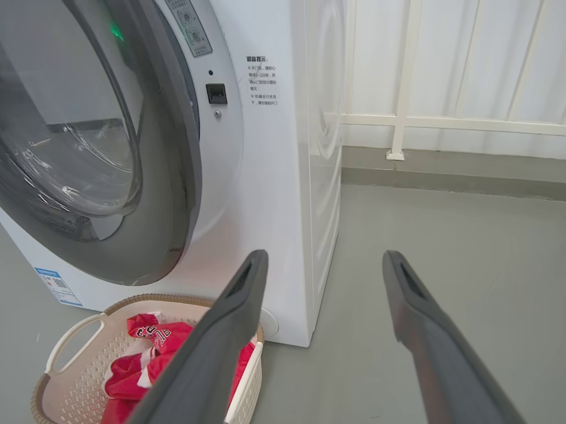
**Tell me the distance between the camera and the washing machine at pixel (275, 176). Answer in metres. Answer in JSON.**
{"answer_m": 0.347}

**Tell me the distance between the camera and the spot at pixel (330, 108). Answer in metres. Answer in JSON.**
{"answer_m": 0.489}

**Tell me the distance between the camera and the spot at pixel (315, 174). Answer in metres. Answer in JSON.**
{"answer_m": 0.406}

**Tell me the distance between the camera and the spot at pixel (532, 34). Answer in metres. Answer in JSON.**
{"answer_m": 0.815}

